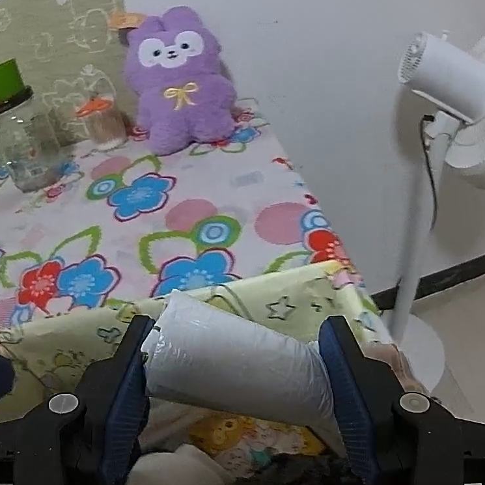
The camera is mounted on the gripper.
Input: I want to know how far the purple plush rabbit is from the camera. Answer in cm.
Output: 49.9 centimeters
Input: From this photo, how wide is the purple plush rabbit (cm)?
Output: 12.3 centimeters
